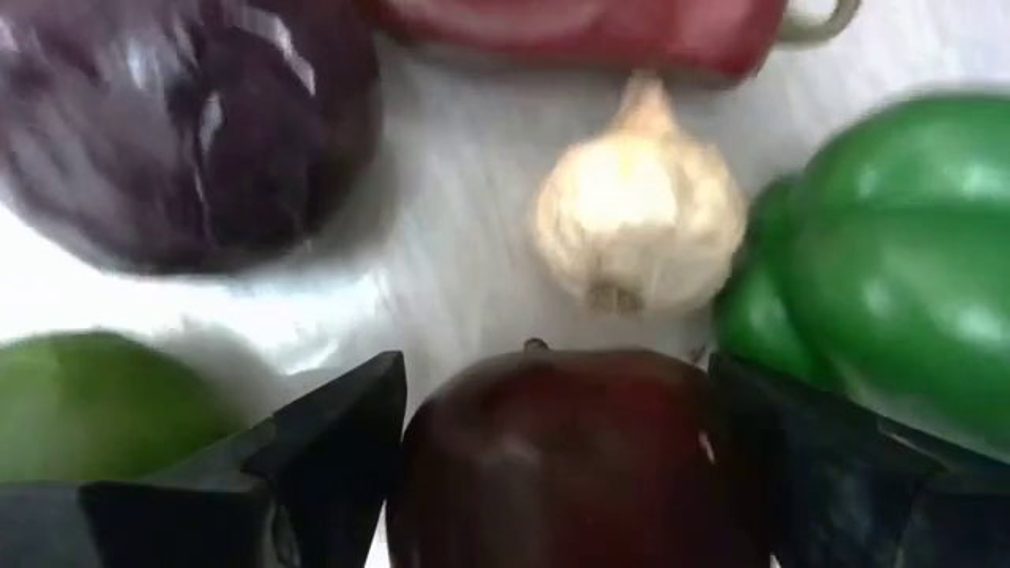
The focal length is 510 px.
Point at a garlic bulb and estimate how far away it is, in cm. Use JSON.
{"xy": [641, 213], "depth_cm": 9.3}
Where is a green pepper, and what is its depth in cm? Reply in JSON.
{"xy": [884, 300], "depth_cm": 8.5}
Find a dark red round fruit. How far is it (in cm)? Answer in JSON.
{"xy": [576, 458], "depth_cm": 7.4}
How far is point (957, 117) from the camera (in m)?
0.088
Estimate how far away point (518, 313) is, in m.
0.130
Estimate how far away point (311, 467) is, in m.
0.067
